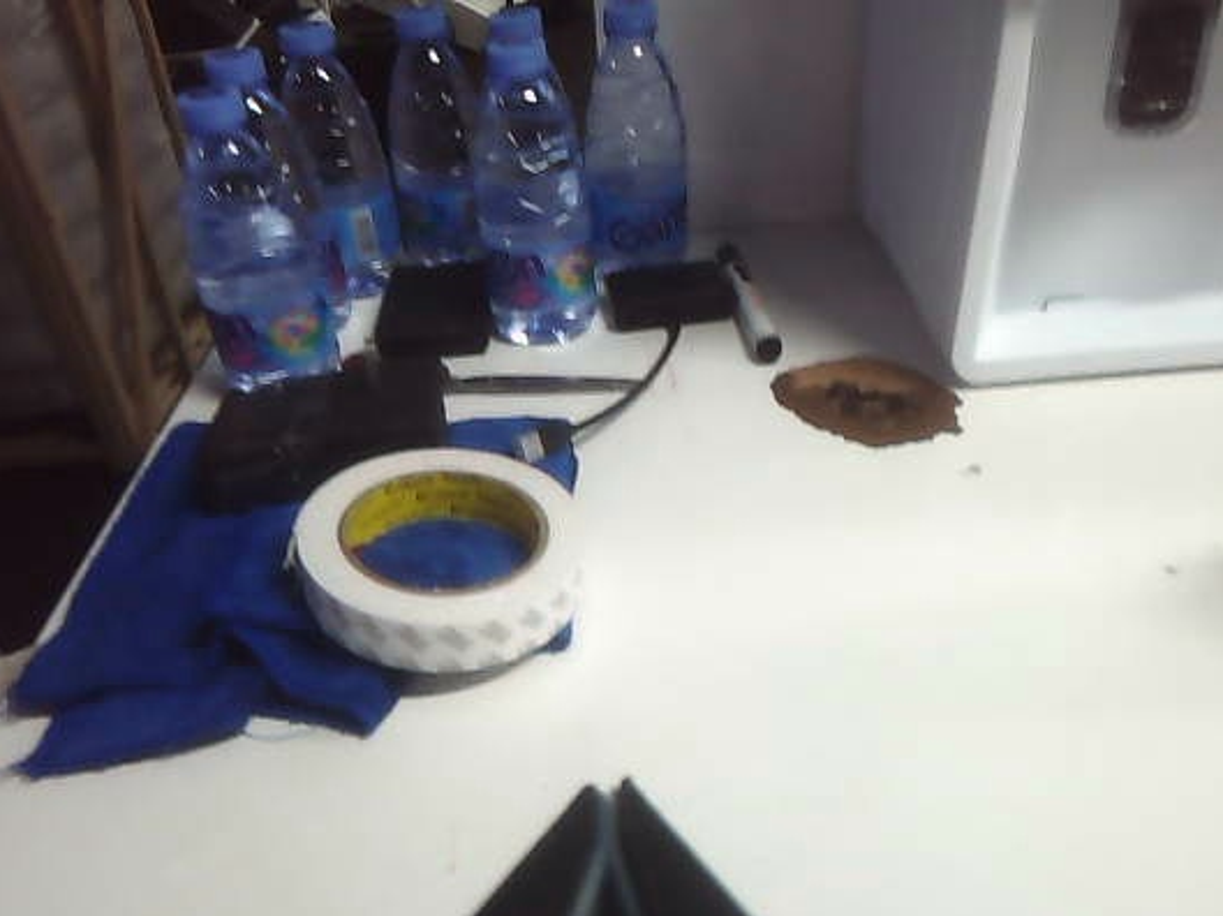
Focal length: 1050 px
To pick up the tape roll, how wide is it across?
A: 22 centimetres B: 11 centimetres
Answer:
B
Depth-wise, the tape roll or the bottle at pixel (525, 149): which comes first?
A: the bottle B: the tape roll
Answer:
B
